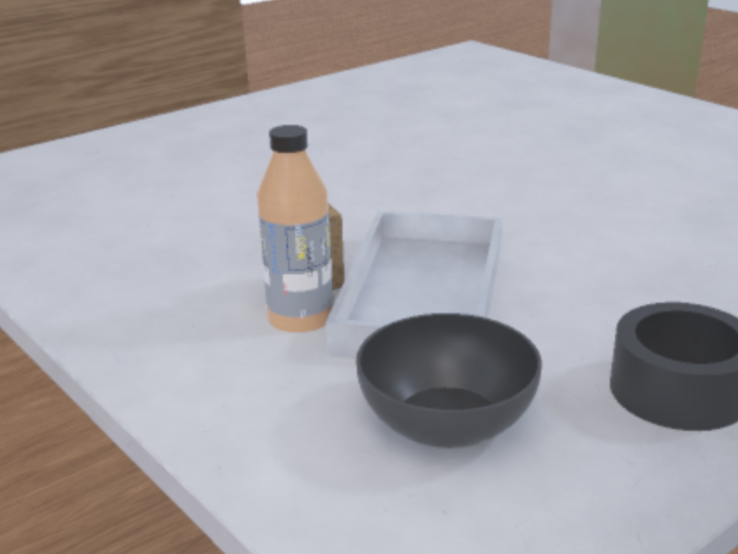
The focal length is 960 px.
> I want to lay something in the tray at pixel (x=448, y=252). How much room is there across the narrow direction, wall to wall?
11.0 cm.
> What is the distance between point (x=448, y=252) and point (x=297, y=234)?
20.7 cm.
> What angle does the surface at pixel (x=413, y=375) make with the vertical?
44°.
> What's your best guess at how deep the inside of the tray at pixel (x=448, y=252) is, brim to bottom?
2.5 cm.
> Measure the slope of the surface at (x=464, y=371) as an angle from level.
46°.
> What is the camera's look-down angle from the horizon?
27°.
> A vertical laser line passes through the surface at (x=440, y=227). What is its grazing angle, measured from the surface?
0°.
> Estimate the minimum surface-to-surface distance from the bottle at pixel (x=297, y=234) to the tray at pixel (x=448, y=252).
1.0 cm.
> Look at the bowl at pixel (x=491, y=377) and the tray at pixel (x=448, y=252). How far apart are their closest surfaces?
0.8 cm.
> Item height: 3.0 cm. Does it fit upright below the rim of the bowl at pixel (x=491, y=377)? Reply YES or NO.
YES.
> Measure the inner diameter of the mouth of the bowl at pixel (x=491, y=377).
12.4 cm.
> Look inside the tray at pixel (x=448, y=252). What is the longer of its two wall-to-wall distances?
21.1 cm.
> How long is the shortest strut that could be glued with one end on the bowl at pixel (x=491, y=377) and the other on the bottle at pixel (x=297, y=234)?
10.1 cm.
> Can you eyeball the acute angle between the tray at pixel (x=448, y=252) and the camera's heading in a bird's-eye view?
12°.
